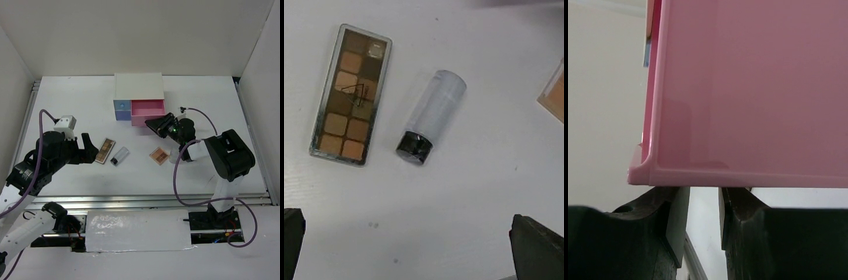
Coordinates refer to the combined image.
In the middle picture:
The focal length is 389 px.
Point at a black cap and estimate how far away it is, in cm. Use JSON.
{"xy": [414, 147], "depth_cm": 35.3}
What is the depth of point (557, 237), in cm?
11.4
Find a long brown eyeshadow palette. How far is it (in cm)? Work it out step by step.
Position in the image: (351, 95)
Edges: (336, 160), (365, 31)
Apparent span = sqrt((365 - 336)^2 + (160 - 31)^2) = 132 px
Actual span ≈ 12.9 cm
Distance = focal length * actual span / apparent span = 389 * 12.9 / 132 = 38.0 cm
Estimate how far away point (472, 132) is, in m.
0.41
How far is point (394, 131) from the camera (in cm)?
38.0
